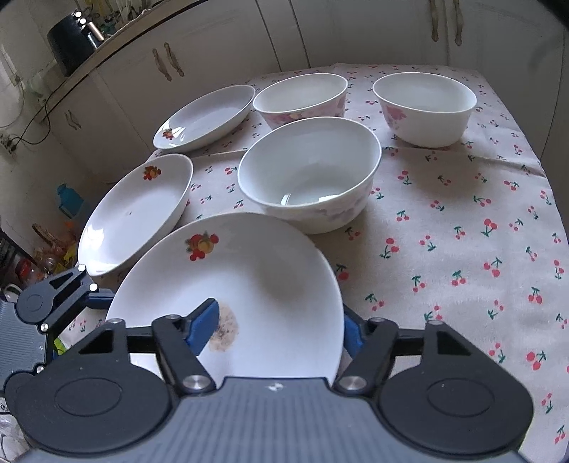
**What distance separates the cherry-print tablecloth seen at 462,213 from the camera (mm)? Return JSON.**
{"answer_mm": 174}

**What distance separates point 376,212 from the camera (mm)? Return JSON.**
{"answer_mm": 203}

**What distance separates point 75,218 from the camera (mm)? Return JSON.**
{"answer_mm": 1306}

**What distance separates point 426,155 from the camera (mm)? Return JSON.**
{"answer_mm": 219}

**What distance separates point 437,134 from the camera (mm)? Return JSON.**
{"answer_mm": 195}

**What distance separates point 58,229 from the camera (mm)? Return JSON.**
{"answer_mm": 1300}

